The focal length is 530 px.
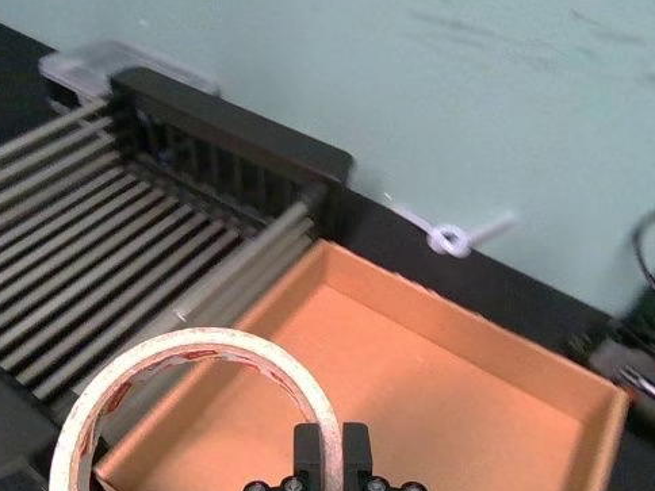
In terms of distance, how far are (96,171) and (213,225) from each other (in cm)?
11.7

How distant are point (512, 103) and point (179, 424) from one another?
0.279m

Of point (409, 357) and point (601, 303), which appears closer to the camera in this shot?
point (409, 357)

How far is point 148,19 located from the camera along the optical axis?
530mm

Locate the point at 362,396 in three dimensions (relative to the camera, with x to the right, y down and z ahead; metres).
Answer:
(0.021, 0.093, 0.321)

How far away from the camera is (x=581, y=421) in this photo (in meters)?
0.317

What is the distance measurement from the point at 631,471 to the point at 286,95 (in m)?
0.372

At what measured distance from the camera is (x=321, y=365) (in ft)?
1.101

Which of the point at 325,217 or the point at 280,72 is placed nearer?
the point at 325,217

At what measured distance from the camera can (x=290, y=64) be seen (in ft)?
1.458

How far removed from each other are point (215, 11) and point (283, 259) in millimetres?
257

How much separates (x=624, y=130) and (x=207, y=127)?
26.5 centimetres

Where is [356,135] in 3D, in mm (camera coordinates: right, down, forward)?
(23, -89, 440)

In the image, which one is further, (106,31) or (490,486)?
(106,31)

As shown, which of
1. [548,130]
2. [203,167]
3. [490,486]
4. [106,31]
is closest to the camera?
[490,486]

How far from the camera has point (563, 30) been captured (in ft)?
1.005

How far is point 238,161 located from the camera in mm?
384

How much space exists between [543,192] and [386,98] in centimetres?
13.1

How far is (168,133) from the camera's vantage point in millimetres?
418

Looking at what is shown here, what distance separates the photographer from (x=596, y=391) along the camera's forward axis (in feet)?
0.993

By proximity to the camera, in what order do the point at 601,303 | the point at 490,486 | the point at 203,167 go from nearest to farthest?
the point at 490,486 → the point at 601,303 → the point at 203,167

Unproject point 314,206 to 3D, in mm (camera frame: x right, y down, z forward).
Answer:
(-8, -24, 336)

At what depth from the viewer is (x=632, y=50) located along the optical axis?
291mm
